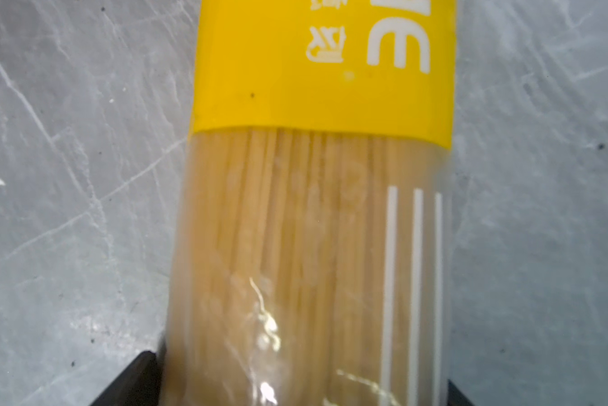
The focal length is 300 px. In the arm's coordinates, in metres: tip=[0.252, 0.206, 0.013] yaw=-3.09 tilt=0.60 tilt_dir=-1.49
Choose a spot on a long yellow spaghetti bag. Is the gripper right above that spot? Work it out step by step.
Long yellow spaghetti bag: at (333, 130)
Going straight down, the gripper lands at: (289, 363)
Offset right in the picture ≈ 0.011 m
Offset up in the picture ≈ 0.064 m
Picture right, in the arm's axes = (cos(yaw), sin(yaw)) = (cos(-3.09), sin(-3.09)) = (-0.999, -0.052)
Picture up, in the arm's axes = (-sin(yaw), cos(yaw)) = (0.052, -0.999)
Move = offset right * picture right + offset up * picture up = 0.011 * (-0.999, -0.052) + 0.064 * (0.052, -0.999) = (-0.008, -0.065) m
Target = tip + move = (0.252, 0.206) + (-0.008, -0.065) = (0.244, 0.141) m
Distance to move = sqrt((-0.008)^2 + (-0.065)^2) = 0.065 m
Lined up (within 0.02 m)? 0.065 >= 0.02, so no
